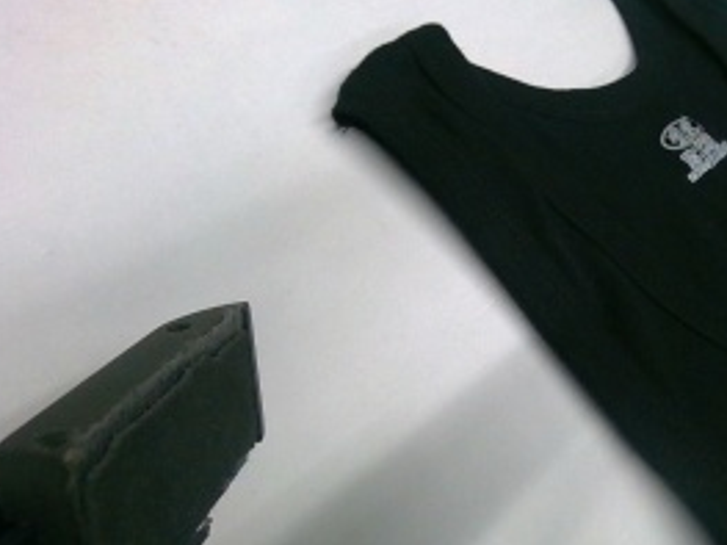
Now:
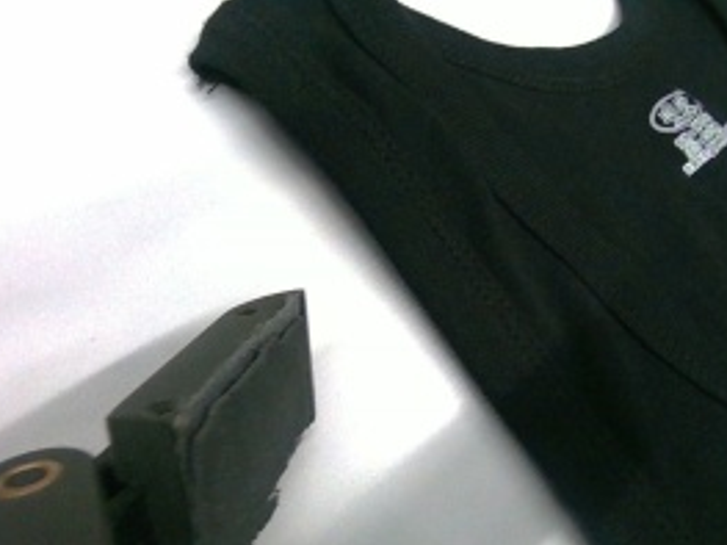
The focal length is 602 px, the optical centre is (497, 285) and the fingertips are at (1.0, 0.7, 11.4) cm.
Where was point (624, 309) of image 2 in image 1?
[642, 279]
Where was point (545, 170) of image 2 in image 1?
[581, 180]
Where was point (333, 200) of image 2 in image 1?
[429, 205]
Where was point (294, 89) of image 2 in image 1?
[402, 129]
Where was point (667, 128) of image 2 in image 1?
[674, 146]
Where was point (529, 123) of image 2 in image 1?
[567, 146]
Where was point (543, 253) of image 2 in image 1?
[581, 238]
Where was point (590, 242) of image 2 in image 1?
[615, 231]
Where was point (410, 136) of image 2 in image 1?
[483, 159]
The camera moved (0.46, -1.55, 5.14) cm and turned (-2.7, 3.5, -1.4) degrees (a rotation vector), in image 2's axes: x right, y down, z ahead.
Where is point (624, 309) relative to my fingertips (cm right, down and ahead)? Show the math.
In image 1: (642, 279)
Lens distortion: small
Corrected for the turn = (642, 279) rotated by (2.7, -3.5, 1.4) degrees = (604, 254)
Shift in y = 254 - 309 = -55 px
Pixels from centre = 254 - 285 = -31 px
Depth = (focal length · move down - pixels from centre · move ahead) / shift = (602 · (-1.55) - (-31) · 5.14) / (-55) = (-933.1 - (-159.34)) / (-55) = -773.76 / (-55) = 14.1 cm
Right of the camera = (x - centre x) · depth / focal length = (624 - 497) · 14.1 / 602 = 3.0 cm
Down from the camera = (y - centre y) · depth / focal length = (309 - 285) · 14.1 / 602 = 0.6 cm
Offset = (right, down, depth) - fingertips = (3.0, 0.6, 14.1) - (1.0, 0.7, 11.4) = (2.0, -0.1, 2.7) cm
Is that point where the fingertips would close? no
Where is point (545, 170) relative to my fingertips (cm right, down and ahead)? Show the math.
In image 1: (581, 180)
Lens distortion: small
Corrected for the turn = (581, 180) rotated by (2.7, -3.5, 1.4) degrees = (547, 153)
Shift in y = 153 - 170 = -17 px
Pixels from centre = 153 - 285 = -132 px
Depth = (focal length · move down - pixels from centre · move ahead) / shift = (602 · (-1.55) - (-132) · 5.14) / (-17) = (-933.1 - (-678.48)) / (-17) = -254.62 / (-17) = 15.0 cm
Right of the camera = (x - centre x) · depth / focal length = (545 - 497) · 15.0 / 602 = 1.2 cm
Down from the camera = (y - centre y) · depth / focal length = (170 - 285) · 15.0 / 602 = -2.9 cm
Offset = (right, down, depth) - fingertips = (1.2, -2.9, 15.0) - (1.0, 0.7, 11.4) = (0.2, -3.6, 3.6) cm
Is that point where the fingertips would close? no
